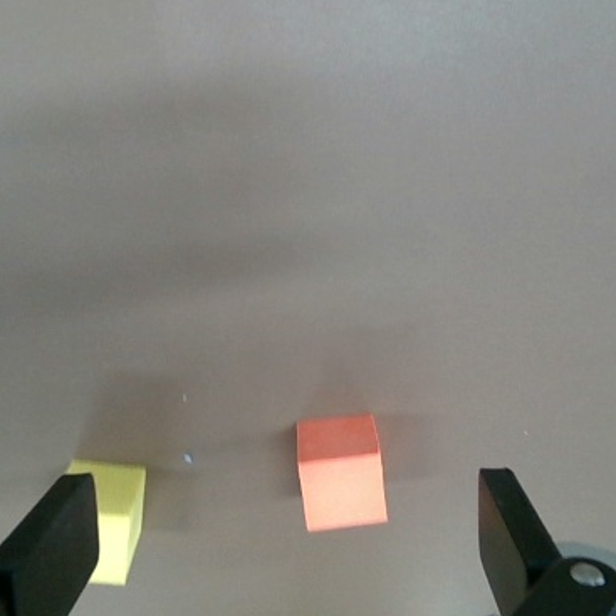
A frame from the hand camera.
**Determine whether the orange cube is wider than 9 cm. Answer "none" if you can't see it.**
No

